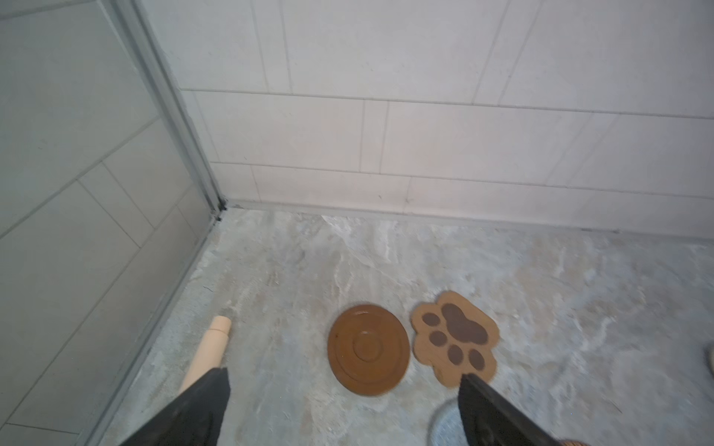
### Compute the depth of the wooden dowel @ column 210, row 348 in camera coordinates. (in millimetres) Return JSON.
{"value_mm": 313}

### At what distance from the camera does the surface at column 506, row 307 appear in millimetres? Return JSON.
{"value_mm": 376}

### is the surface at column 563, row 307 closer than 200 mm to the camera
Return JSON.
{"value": false}

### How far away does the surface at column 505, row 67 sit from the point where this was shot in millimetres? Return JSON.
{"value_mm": 338}

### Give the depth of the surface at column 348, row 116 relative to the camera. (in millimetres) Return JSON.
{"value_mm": 405}

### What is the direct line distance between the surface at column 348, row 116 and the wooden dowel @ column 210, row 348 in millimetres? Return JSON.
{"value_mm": 367}

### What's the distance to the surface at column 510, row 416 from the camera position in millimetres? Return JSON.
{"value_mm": 69}

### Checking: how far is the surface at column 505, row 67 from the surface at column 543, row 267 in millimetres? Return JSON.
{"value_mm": 300}

